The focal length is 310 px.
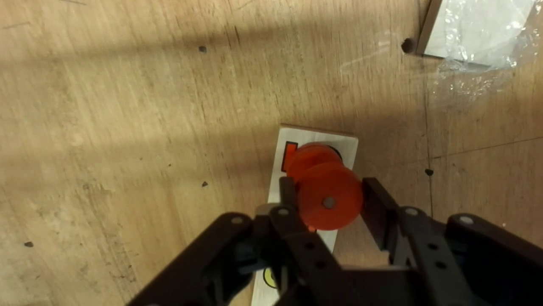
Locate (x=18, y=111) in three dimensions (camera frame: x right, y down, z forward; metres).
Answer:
(-0.170, -0.029, 0.208)

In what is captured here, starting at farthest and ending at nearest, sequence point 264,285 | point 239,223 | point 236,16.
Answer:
point 264,285
point 236,16
point 239,223

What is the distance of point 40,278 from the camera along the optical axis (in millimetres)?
244

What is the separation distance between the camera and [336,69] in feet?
0.674

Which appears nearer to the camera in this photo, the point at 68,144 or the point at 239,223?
the point at 239,223

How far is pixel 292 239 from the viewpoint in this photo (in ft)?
0.329

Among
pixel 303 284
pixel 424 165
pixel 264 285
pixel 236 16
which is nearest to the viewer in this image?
pixel 303 284

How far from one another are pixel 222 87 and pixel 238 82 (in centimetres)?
1.1

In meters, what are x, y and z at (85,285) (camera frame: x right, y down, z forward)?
(-0.148, 0.103, 0.246)

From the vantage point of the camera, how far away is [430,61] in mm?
205

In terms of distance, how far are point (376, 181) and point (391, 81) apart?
8.5 cm

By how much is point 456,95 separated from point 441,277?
16.8 centimetres

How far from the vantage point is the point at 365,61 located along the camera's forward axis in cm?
20.4

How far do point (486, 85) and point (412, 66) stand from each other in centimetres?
5.3

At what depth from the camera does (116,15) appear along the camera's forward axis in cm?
19.4

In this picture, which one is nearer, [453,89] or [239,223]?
[239,223]

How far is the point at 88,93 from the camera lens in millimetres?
206

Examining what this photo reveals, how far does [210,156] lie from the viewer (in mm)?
220

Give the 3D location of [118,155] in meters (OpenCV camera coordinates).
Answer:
(-0.108, 0.001, 0.218)

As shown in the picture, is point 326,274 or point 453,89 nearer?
point 326,274

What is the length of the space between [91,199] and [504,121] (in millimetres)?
299

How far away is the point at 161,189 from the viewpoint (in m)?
0.226

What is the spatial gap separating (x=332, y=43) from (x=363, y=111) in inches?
1.97
